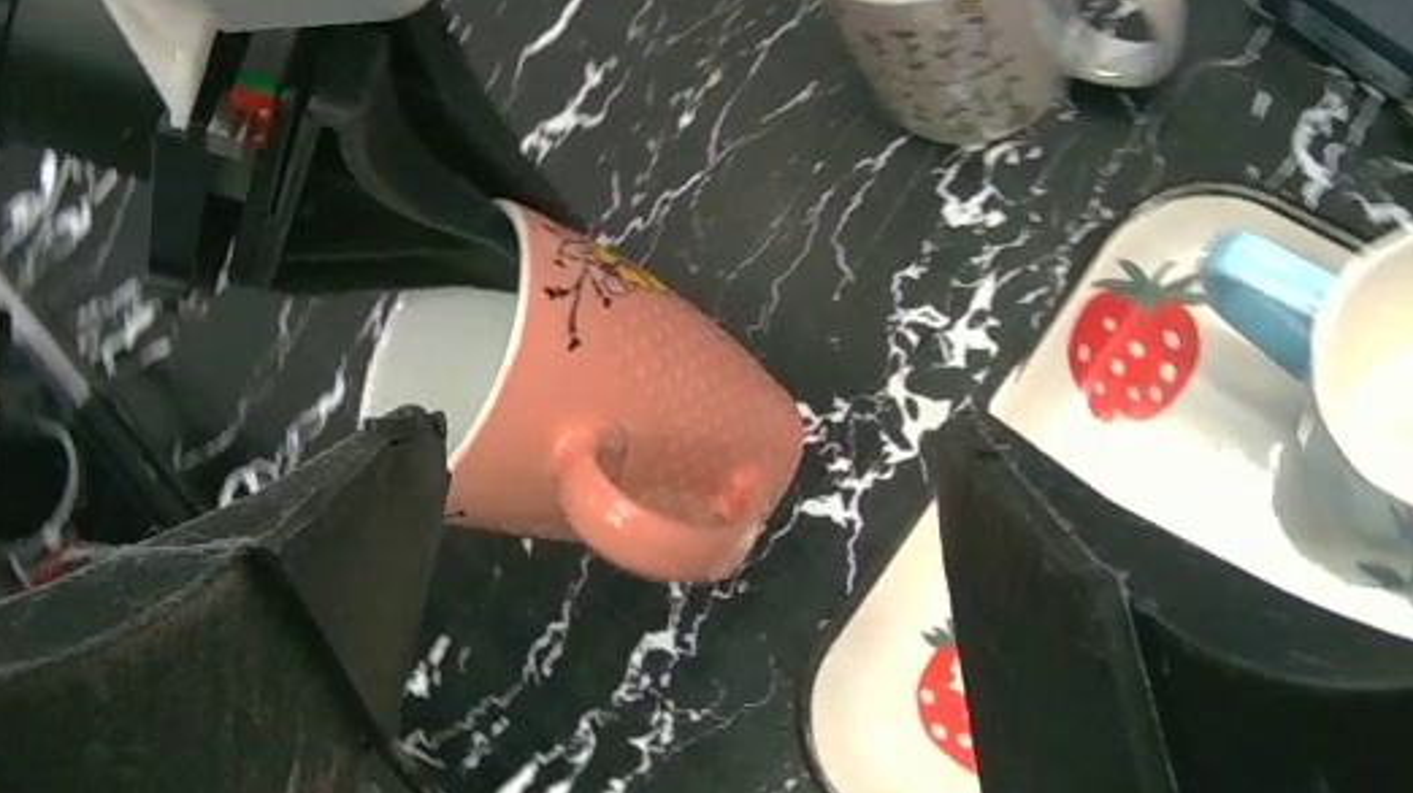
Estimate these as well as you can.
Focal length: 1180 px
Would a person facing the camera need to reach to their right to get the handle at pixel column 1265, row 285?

no

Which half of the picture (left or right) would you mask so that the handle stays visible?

left

